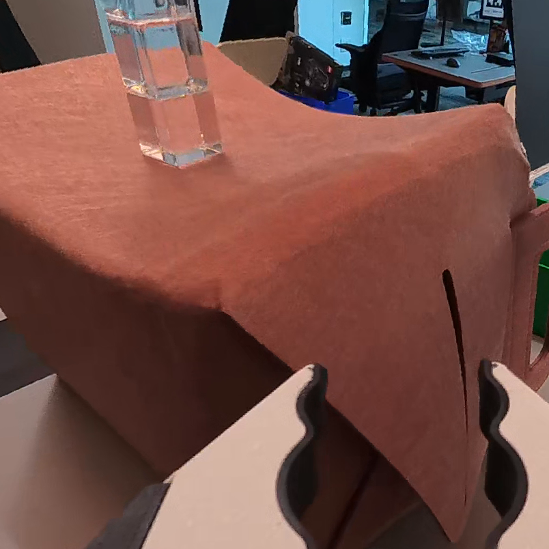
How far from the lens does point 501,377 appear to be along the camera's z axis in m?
0.114

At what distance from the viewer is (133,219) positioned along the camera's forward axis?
0.325m

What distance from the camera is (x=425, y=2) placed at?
4.335 m

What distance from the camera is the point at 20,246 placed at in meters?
0.368

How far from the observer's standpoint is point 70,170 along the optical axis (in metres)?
0.393

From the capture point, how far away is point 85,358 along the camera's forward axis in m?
0.416

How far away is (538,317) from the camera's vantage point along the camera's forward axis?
752mm

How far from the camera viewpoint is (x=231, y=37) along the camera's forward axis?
237.8cm
